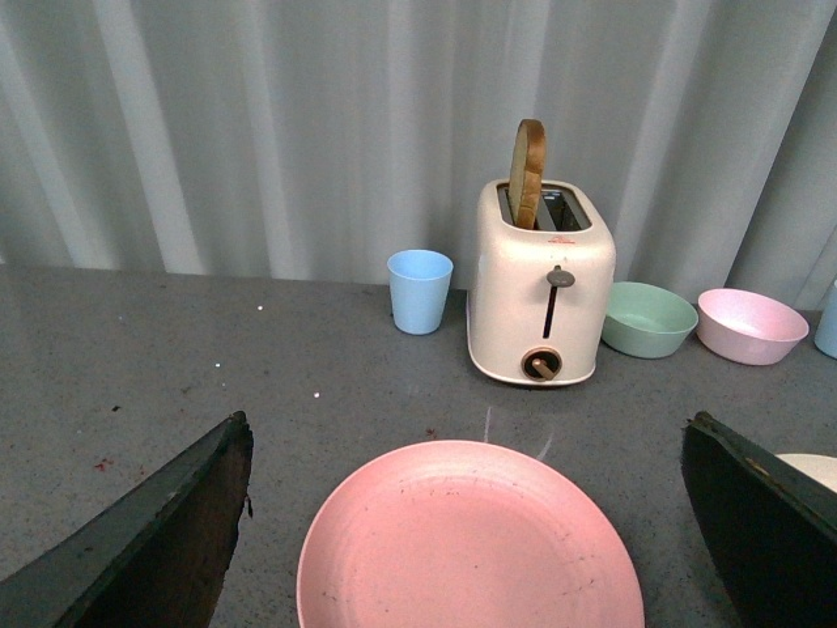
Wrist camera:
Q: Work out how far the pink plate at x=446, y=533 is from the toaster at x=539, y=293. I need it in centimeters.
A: 22.6 centimeters.
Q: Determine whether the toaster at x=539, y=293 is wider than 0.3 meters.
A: No.
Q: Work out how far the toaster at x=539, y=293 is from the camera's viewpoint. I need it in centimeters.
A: 48.5 centimeters.
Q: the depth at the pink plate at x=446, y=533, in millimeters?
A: 401 millimeters.
